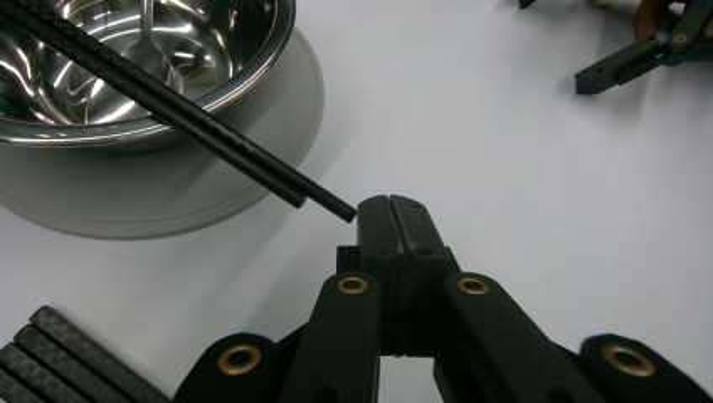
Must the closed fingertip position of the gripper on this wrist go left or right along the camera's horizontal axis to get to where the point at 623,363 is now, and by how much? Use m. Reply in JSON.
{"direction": "right", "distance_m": 0.031}

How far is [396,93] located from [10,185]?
0.177 meters

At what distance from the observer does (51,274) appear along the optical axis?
0.134 metres

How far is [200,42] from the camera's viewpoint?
176mm

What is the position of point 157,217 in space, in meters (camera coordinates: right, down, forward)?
(-0.080, 0.006, 0.146)

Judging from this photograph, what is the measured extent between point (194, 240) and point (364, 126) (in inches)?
3.84

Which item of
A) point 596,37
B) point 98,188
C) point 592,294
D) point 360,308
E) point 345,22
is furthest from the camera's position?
point 596,37

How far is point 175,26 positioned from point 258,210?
100 millimetres

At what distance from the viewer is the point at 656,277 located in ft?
0.574

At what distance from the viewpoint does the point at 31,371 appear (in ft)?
0.384

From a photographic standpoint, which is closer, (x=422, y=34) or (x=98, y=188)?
(x=98, y=188)

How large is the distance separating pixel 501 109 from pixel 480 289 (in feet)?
0.548

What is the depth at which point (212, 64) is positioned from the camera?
0.572 feet

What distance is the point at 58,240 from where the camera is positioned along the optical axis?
140 millimetres

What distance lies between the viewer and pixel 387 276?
79 millimetres

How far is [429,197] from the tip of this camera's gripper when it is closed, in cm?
6.9

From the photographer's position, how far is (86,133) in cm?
10.7

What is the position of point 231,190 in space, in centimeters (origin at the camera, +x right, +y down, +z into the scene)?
(-5.4, -0.5, 15.6)

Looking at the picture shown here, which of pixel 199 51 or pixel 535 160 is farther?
pixel 535 160

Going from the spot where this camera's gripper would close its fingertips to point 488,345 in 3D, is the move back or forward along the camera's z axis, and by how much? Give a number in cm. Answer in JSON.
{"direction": "back", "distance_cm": 5.8}

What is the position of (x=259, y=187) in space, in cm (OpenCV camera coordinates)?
(-4.2, -0.6, 16.0)

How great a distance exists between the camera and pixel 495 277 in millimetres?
163

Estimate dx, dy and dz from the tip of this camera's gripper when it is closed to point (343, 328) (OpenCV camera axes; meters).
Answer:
(-0.012, 0.013, -0.054)

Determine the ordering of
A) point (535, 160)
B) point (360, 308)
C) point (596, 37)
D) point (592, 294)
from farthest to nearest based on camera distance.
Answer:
point (596, 37), point (535, 160), point (592, 294), point (360, 308)

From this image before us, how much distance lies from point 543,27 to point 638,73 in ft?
0.236

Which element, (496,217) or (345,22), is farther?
(345,22)

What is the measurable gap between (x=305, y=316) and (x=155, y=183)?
0.271 feet
